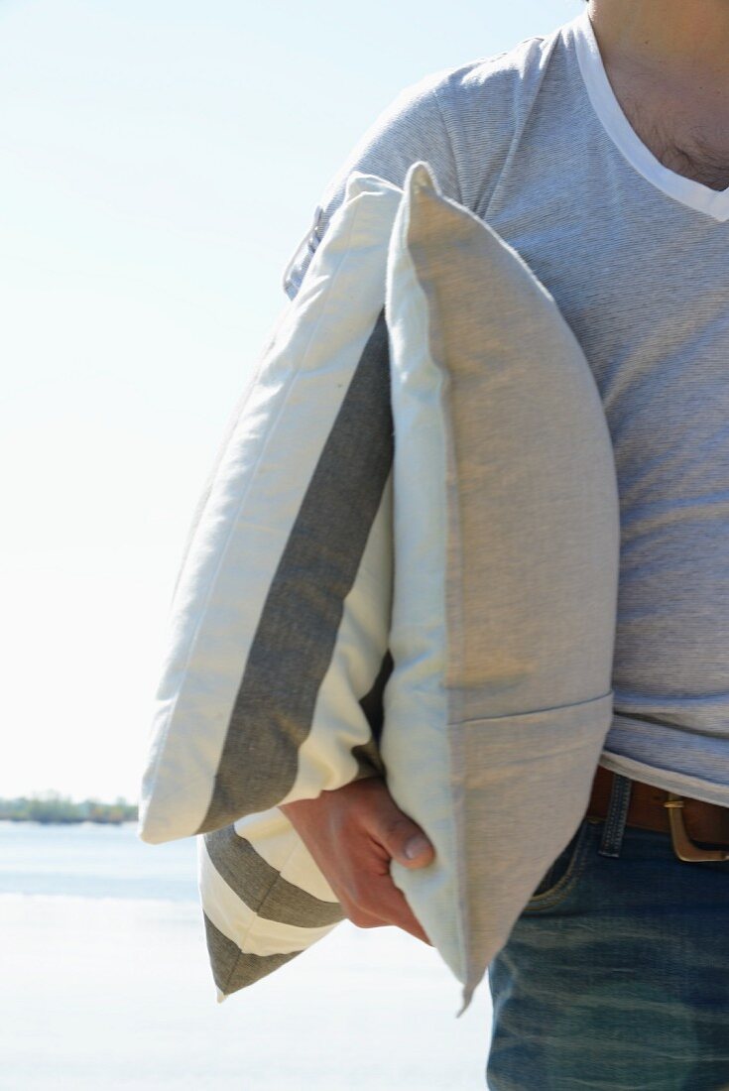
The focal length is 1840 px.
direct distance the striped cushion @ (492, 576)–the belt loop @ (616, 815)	23 cm.
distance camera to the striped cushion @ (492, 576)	101 cm.
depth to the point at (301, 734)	101 cm.
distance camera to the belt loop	115 cm.
